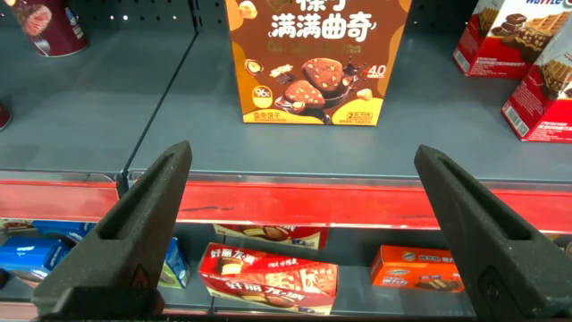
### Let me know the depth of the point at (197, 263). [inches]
25.2 inches

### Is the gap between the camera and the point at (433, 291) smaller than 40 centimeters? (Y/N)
N

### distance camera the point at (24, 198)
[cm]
27.3 centimeters

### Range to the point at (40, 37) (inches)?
15.5 inches

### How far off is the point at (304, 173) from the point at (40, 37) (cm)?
41.6 centimeters

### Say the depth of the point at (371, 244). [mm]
656 millimeters

